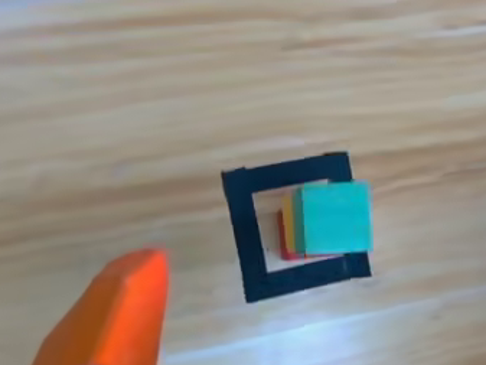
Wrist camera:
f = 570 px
Input: Starting your eye at the green cube at (338, 217) in the image and moving it to the square, does your gaze move right or left?
[A] right
[B] left
Output: B
Input: Suppose I flip the picture like a mirror. Where does the green cube at (338, 217) land relative to the square: right or left?
[A] right
[B] left
Output: B
